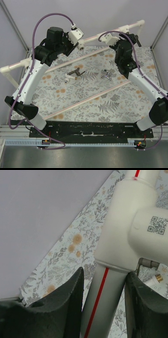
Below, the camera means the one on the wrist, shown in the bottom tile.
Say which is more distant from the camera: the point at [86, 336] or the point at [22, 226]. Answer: I'd go with the point at [22, 226].
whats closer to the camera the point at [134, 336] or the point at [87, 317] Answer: Pretty sure it's the point at [134, 336].
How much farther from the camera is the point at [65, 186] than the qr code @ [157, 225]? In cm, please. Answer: The point at [65, 186] is farther by 43.6 cm.
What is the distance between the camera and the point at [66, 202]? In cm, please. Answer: Looks like 57.8 cm.
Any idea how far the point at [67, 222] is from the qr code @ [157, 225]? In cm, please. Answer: About 56.8 cm.
